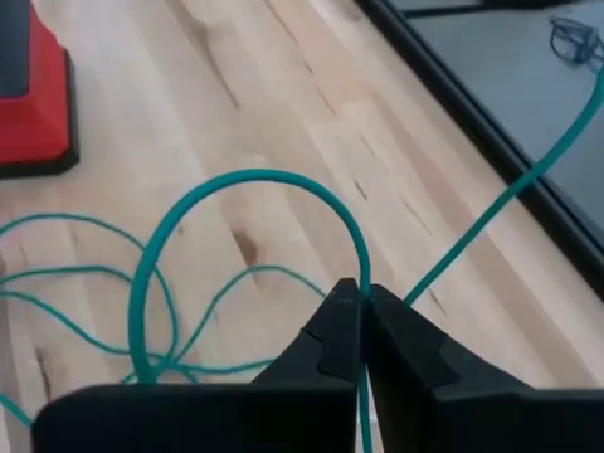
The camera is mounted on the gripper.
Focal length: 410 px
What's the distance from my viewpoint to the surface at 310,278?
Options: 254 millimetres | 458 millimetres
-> 254 millimetres
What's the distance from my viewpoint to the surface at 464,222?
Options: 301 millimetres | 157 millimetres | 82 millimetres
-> 301 millimetres
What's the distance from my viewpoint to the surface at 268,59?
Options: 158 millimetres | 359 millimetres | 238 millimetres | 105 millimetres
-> 359 millimetres
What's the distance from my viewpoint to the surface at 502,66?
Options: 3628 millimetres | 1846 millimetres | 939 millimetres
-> 1846 millimetres
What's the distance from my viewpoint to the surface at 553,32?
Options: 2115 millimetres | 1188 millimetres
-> 2115 millimetres
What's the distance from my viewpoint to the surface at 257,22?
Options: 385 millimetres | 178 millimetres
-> 385 millimetres
